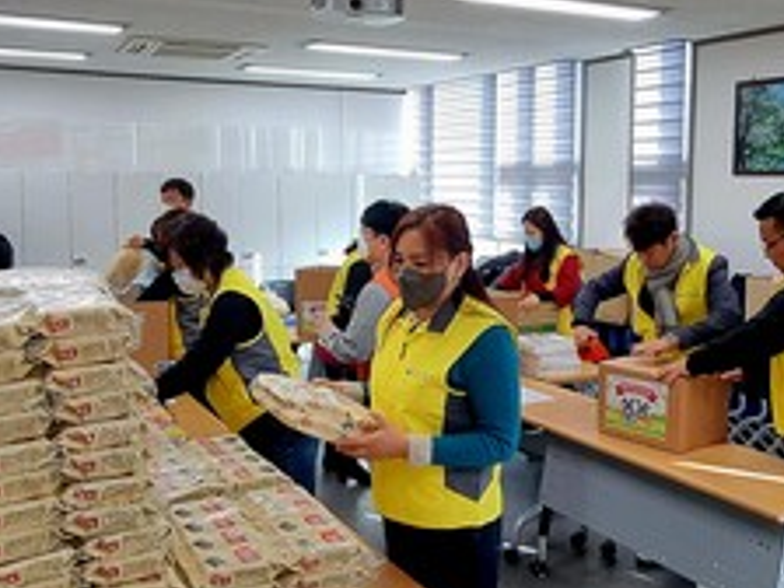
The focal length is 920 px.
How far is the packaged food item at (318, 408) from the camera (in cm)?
216.0
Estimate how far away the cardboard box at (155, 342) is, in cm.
490.2
